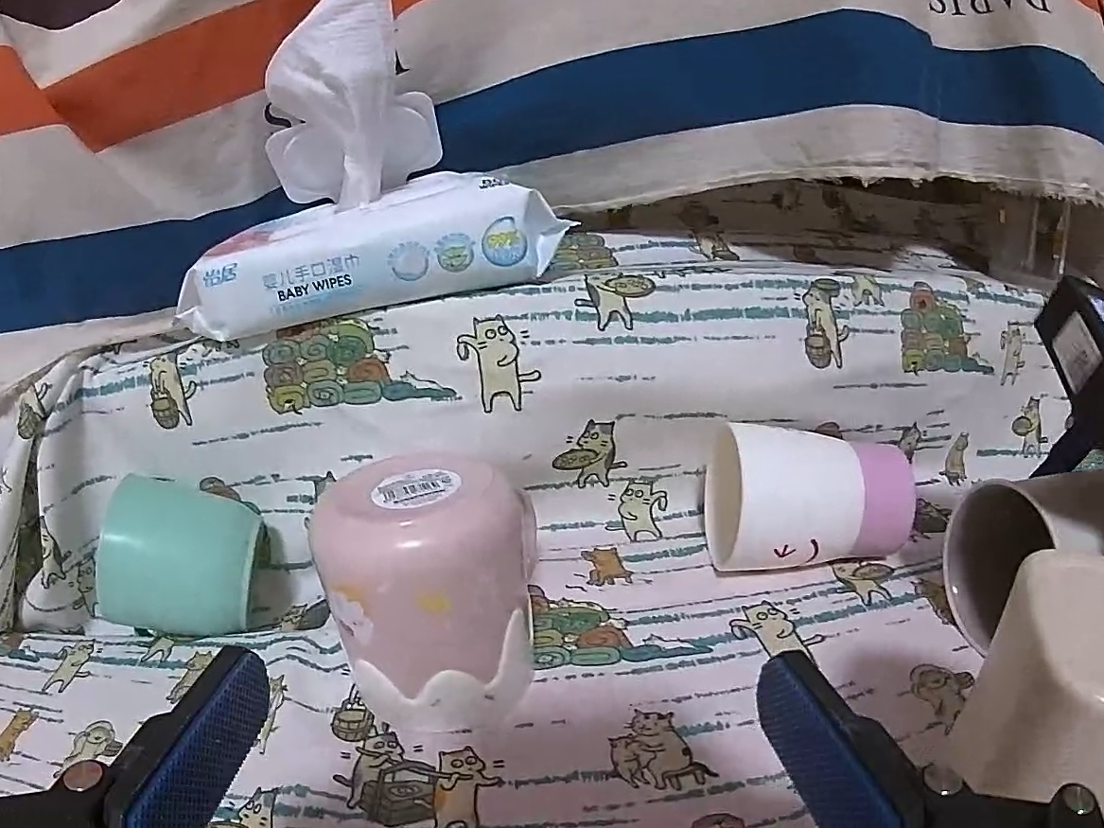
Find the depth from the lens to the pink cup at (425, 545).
Roughly 194 mm.
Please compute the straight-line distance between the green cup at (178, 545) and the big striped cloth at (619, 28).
Roughly 409 mm.
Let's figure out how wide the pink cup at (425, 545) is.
Roughly 76 mm.
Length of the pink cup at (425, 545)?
Roughly 115 mm.
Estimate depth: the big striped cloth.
Roughly 282 mm.
